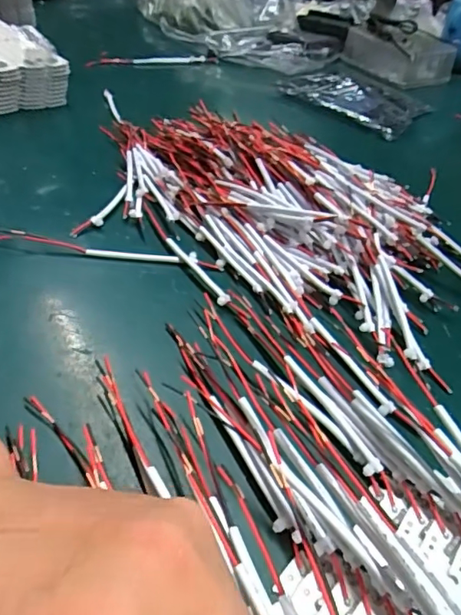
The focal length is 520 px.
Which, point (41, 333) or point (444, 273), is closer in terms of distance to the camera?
point (41, 333)

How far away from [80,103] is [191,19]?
28.6 cm

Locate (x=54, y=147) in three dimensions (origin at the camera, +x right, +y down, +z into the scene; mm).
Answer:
(-161, -147, 473)

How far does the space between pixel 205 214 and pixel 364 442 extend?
211 millimetres

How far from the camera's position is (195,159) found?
43.3 centimetres

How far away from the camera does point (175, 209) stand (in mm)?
390

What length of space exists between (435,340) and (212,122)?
251mm

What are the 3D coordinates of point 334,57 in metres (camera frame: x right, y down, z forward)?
(0.154, -0.368, 0.743)

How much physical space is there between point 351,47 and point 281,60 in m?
0.12

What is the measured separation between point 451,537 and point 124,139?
413 millimetres

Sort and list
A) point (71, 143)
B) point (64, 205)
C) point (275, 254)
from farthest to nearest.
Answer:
1. point (71, 143)
2. point (64, 205)
3. point (275, 254)

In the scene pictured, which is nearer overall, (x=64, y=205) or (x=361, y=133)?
(x=64, y=205)

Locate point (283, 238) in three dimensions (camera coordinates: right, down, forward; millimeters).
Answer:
(38, -49, 362)

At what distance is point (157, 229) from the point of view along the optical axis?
1.239 feet

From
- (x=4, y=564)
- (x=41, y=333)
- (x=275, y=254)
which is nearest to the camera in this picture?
(x=4, y=564)

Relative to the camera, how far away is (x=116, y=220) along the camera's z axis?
38.8 centimetres

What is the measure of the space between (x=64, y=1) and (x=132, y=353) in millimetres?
854

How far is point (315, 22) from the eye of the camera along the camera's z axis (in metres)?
0.77

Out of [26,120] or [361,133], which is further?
[361,133]

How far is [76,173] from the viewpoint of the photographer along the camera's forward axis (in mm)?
433

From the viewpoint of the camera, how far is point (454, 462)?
0.21 meters

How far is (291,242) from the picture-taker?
35.8 centimetres

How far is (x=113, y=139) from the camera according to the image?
482 mm
